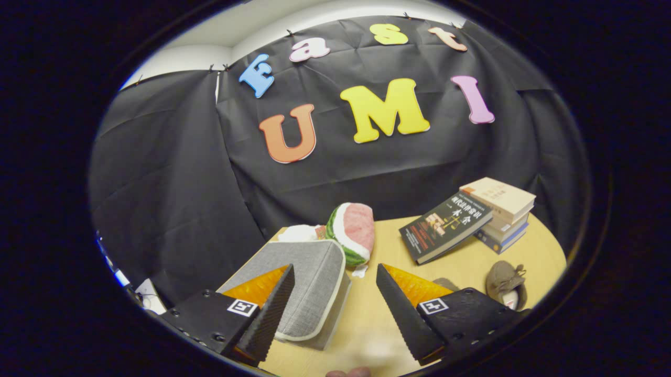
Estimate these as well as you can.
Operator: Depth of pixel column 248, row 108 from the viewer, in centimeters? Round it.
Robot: 79
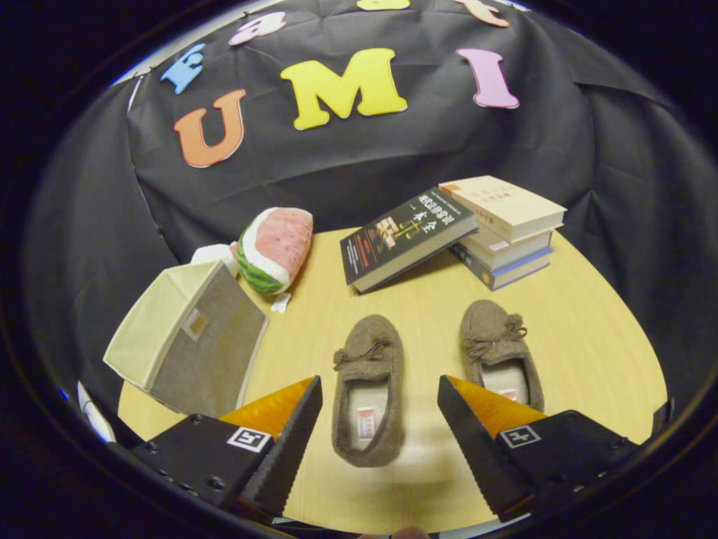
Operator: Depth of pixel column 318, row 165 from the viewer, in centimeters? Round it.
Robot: 69
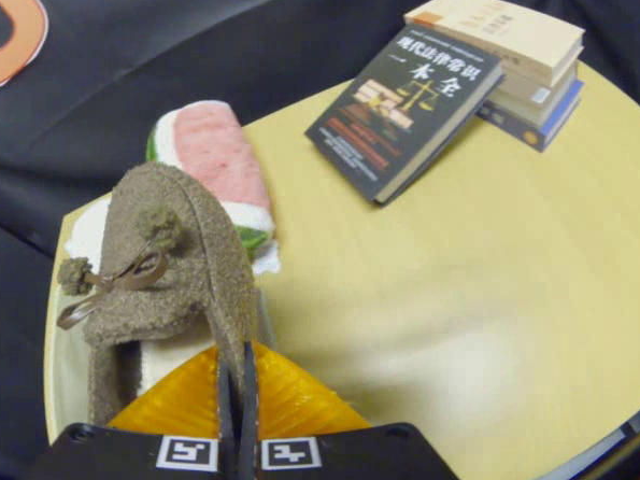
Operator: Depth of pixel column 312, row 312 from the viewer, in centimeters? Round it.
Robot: 42
